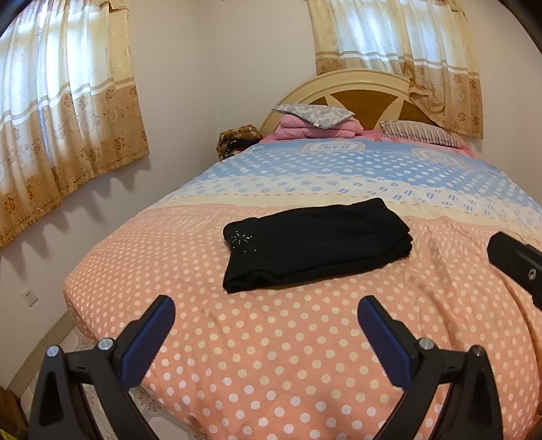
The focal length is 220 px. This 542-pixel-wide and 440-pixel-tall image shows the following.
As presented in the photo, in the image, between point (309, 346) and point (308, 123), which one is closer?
point (309, 346)

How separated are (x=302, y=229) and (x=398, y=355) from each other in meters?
0.289

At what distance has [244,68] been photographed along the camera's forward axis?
1677 millimetres

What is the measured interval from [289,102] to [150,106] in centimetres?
111.8

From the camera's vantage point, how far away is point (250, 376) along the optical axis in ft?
0.584

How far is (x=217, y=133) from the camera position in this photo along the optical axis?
1.978 metres

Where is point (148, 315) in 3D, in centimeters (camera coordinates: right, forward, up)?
(-5.3, 7.9, -4.1)

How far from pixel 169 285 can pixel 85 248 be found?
3.708ft

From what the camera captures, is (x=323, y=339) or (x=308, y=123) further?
(x=308, y=123)

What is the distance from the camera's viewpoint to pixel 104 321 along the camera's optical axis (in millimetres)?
241

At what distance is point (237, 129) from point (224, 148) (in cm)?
19.3

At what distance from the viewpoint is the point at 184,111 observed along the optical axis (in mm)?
1578

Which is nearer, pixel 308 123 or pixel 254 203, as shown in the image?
pixel 254 203

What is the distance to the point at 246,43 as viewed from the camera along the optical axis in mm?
1558

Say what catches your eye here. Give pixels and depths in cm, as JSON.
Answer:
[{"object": "pants", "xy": [318, 246], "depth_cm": 31.0}, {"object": "bed", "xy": [307, 366], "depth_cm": 18.0}]

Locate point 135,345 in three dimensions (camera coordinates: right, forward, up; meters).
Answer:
(-0.050, 0.061, -0.045)

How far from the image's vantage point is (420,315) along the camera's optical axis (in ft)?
0.660

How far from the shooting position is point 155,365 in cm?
18.7
